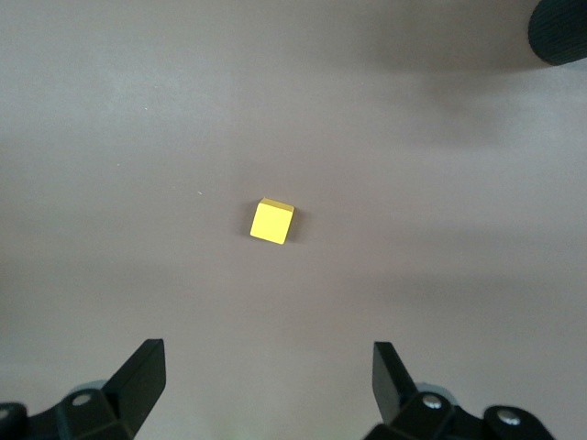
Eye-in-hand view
The block seen at (x=272, y=222) lies at roughly 498 millimetres from the camera.
From where the picture was taken, the spot at pixel (x=133, y=327) is about 597 millimetres away.
The block seen at (x=272, y=222) lies at a distance from the spot at pixel (x=540, y=221) of about 401 millimetres.
